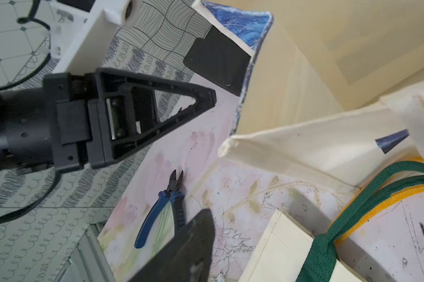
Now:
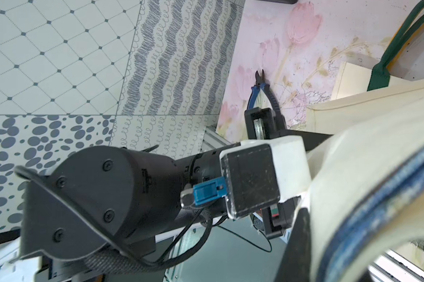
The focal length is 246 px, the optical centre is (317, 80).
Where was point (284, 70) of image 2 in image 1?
[208, 182]
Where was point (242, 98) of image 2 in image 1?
[147, 201]
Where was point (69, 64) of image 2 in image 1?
out of view
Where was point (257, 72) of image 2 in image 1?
[175, 173]
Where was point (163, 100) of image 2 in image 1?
[23, 186]
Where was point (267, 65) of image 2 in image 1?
[191, 165]
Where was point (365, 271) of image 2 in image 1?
moved
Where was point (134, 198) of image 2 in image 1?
moved
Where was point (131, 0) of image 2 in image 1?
[16, 47]
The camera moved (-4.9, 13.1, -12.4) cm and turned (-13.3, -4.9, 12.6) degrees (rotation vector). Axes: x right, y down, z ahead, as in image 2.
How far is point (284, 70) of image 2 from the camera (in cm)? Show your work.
Same point in image 1: (208, 182)
Lens distortion: small, but non-square pixels can throw off triangulation
Depth by eye ≈ 65.6 cm
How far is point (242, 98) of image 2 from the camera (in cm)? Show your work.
Same point in image 1: (147, 201)
Lens distortion: small, but non-square pixels can throw off triangulation
Depth by eye ≈ 73.5 cm
